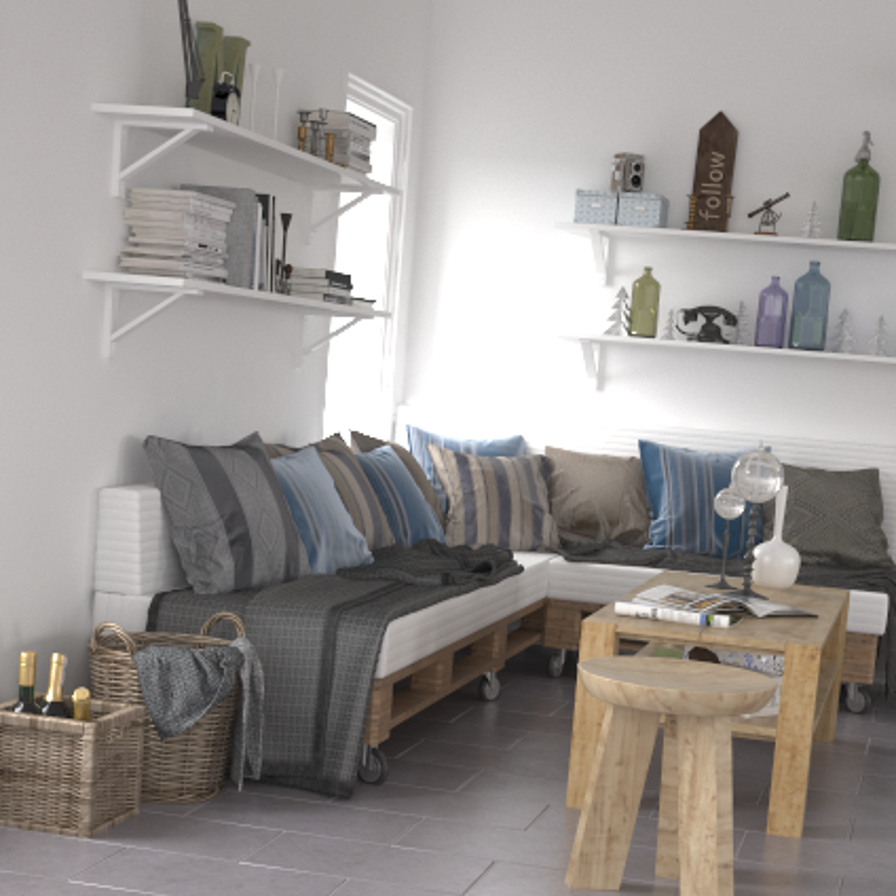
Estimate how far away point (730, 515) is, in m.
5.70
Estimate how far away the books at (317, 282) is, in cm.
598.8
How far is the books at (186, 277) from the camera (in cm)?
502.5
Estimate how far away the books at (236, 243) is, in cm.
516.0
